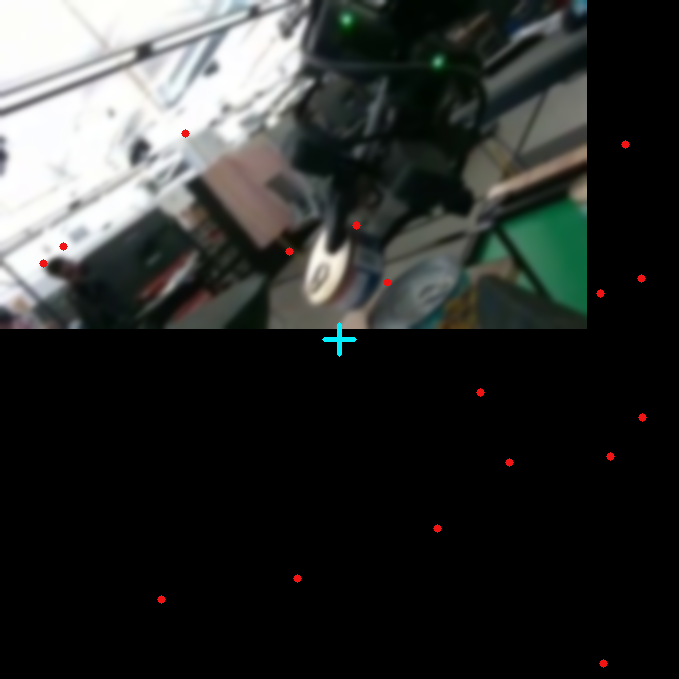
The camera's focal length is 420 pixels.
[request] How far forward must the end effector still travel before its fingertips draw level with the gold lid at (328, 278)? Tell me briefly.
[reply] 24.4 cm forward.
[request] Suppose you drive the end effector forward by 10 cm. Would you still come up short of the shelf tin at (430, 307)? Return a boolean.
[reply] true
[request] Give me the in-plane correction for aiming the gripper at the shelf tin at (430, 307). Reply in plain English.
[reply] Needs 5.3 cm to the right and 9.8 cm down to point at the shelf tin at (430, 307).
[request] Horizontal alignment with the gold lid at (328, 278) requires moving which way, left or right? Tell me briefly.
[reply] That's left.
